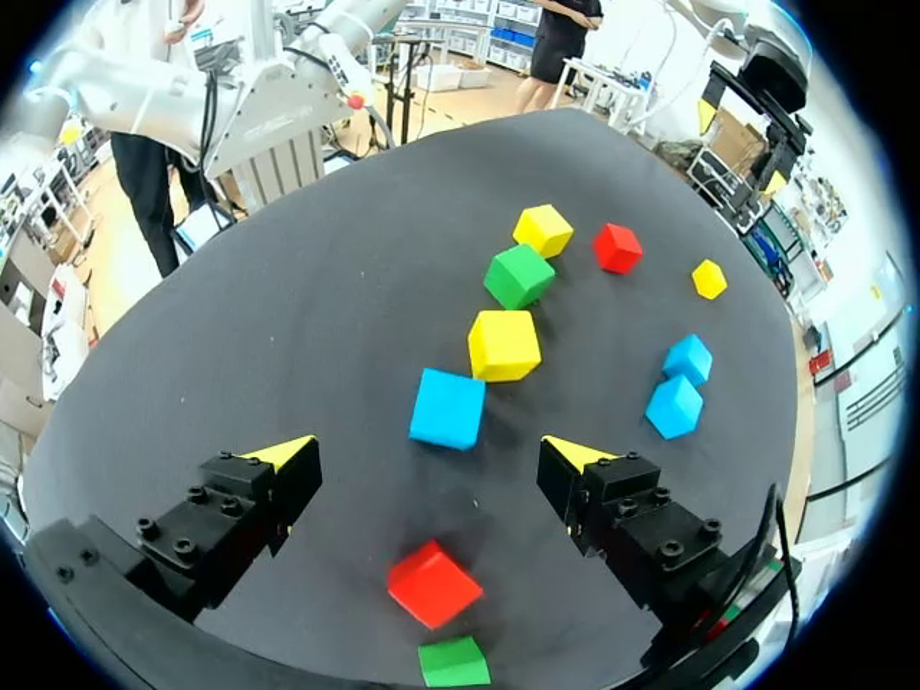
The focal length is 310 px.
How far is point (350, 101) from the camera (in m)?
0.39
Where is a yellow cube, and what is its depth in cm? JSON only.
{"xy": [503, 337], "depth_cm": 15.0}
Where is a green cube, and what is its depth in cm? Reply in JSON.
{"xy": [519, 276], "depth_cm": 17.3}
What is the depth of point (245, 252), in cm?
19.6
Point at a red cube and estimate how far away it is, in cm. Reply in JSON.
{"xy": [618, 250], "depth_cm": 20.8}
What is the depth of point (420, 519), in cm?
13.1
